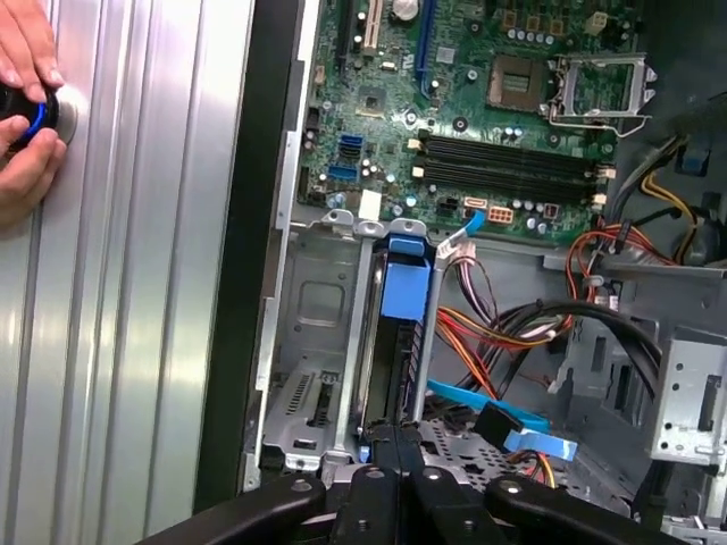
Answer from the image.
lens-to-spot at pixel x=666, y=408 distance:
219 millimetres
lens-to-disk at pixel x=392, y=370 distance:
226 millimetres
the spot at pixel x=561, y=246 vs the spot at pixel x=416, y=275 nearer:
the spot at pixel x=416, y=275
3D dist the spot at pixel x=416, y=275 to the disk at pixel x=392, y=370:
50 millimetres
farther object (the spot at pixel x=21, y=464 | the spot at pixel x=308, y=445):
the spot at pixel x=21, y=464
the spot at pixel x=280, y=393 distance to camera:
306 millimetres
